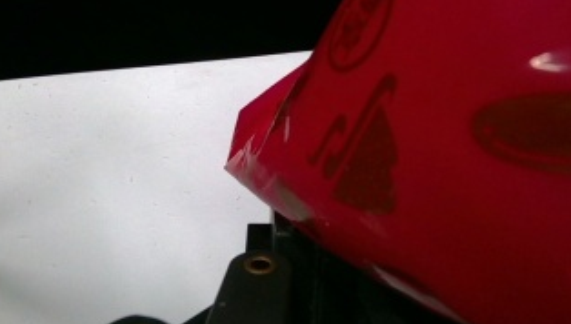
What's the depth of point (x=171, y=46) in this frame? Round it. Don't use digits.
Fifty-three centimetres

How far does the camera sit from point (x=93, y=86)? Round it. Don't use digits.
Thirty-five centimetres

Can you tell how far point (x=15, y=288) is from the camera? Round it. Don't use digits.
Nineteen centimetres

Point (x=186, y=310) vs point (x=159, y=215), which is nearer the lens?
Point (x=186, y=310)

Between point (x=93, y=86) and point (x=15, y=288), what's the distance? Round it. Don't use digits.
Twenty-one centimetres

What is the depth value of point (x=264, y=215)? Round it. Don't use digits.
Twenty-five centimetres

